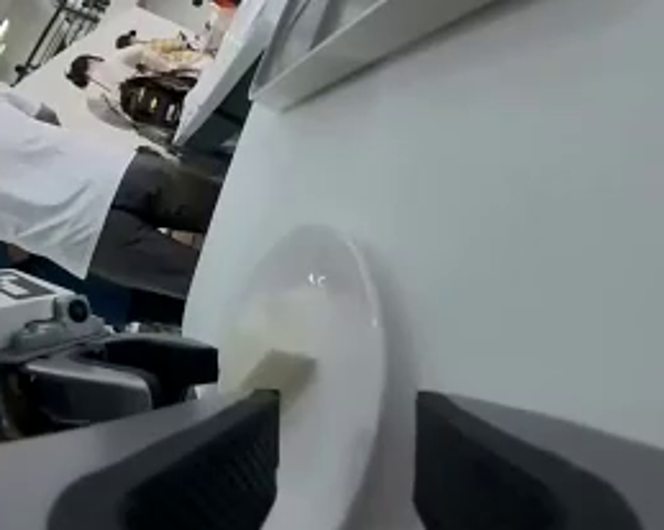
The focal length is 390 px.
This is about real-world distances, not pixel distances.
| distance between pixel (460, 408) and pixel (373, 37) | 16.9 cm. |
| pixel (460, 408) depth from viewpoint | 9.4 cm. |
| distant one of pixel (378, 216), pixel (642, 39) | Pixel (378, 216). |
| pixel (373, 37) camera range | 17.1 cm. |
